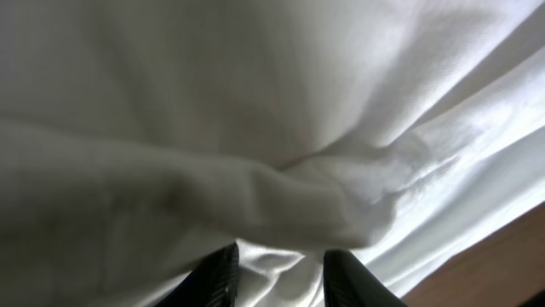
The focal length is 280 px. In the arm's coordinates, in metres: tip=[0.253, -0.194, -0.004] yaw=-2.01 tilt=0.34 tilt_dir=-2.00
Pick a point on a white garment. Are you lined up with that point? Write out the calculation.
White garment: at (305, 126)
Spot straight below the gripper: (268, 244)
Gap right in the image ≈ 0.012 m
Gap up in the image ≈ 0.043 m
Image right, in the arm's axes = (cos(yaw), sin(yaw)) = (cos(-2.01), sin(-2.01)) = (-0.425, -0.905)
Image up, in the arm's axes = (-sin(yaw), cos(yaw)) = (0.905, -0.425)
Move = gap right × image right + gap up × image up = 0.012 × (-0.425, -0.905) + 0.043 × (0.905, -0.425) = (0.034, -0.029) m
Goal = tip + move = (0.253, -0.194) + (0.034, -0.029) = (0.287, -0.223) m
Length of the move = √(0.034² + (-0.029)²) = 0.045 m
Lined up (within 0.02 m)? 0.045 ≥ 0.02, so no
